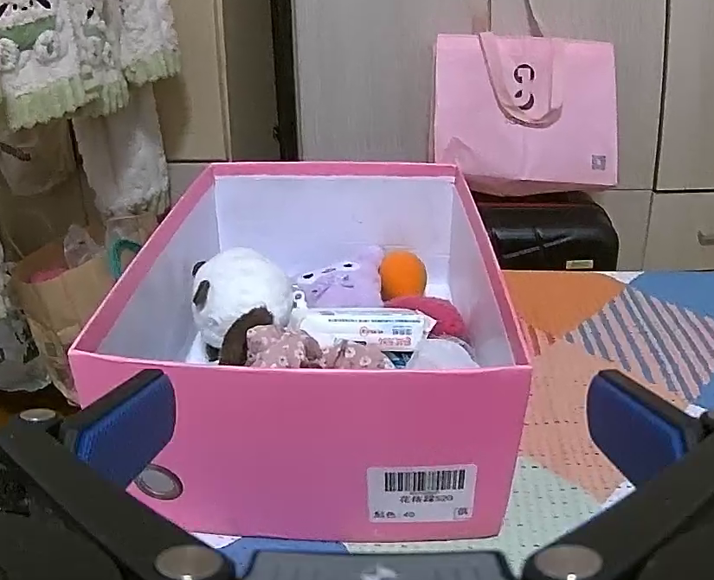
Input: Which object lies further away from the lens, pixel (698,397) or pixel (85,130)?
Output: Pixel (85,130).
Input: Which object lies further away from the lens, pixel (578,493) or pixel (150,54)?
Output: Pixel (150,54).
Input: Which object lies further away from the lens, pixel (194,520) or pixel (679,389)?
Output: Pixel (679,389).
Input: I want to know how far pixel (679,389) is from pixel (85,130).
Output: 44.1 inches.
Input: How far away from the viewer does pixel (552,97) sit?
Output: 39.5 inches.
